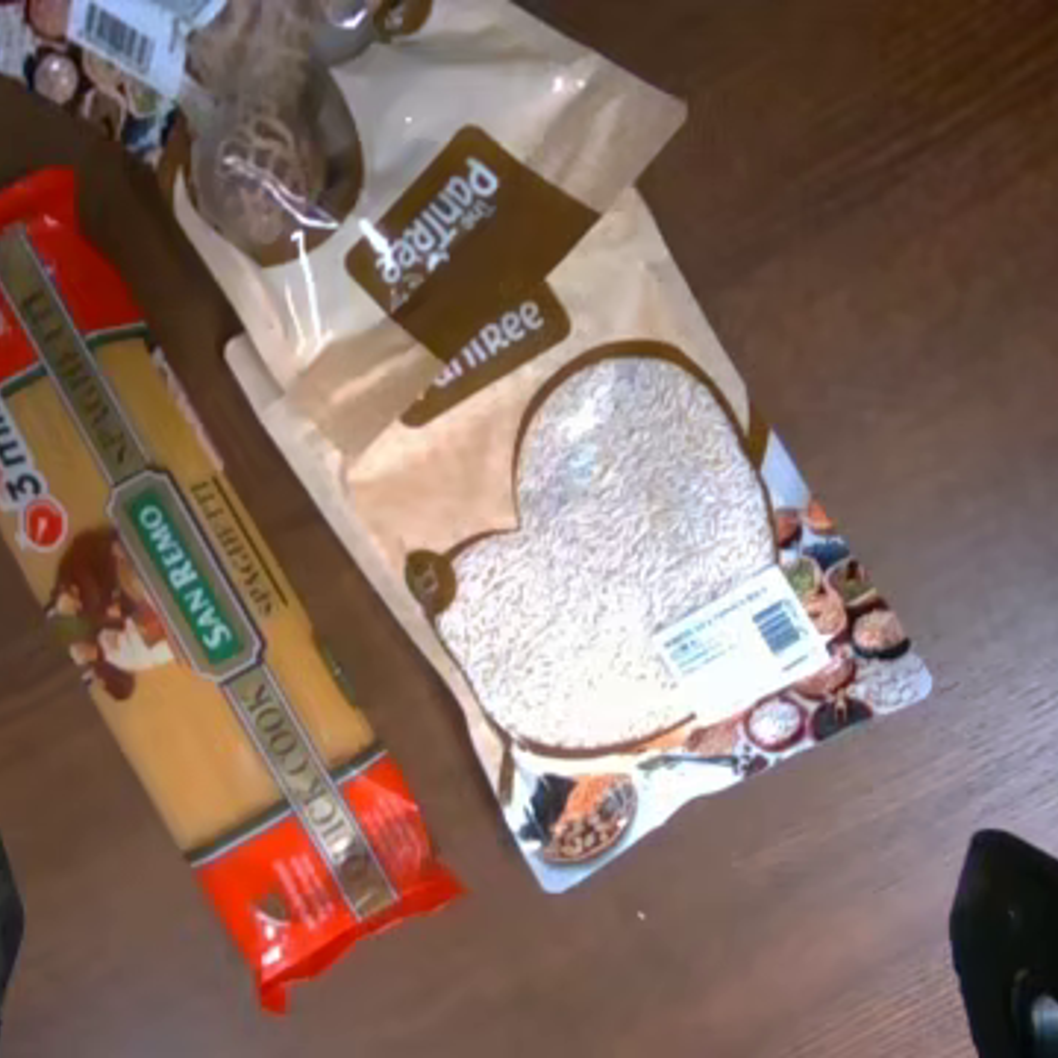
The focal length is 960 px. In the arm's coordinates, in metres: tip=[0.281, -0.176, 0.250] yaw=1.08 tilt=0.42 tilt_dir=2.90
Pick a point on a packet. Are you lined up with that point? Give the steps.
Packet: pixel (4, 310)
Where the gripper would land: (567, 614)
Offset right in the picture ≈ -0.202 m
Offset up in the picture ≈ 0.107 m
Picture right, in the arm's axes = (cos(yaw), sin(yaw)) = (cos(1.08), sin(1.08)) = (0.471, 0.882)
Picture up, in the arm's axes = (-sin(yaw), cos(yaw)) = (-0.882, 0.471)
Move = offset right × picture right + offset up × picture up = -0.202 × (0.471, 0.882) + 0.107 × (-0.882, 0.471) = (-0.190, -0.128) m
Target = tip + move = (0.281, -0.176) + (-0.190, -0.128) = (0.091, -0.304) m
Length of the move = √((-0.190)² + (-0.128)²) = 0.229 m
Lined up (within 0.02 m)? 0.229 ≥ 0.02, so no
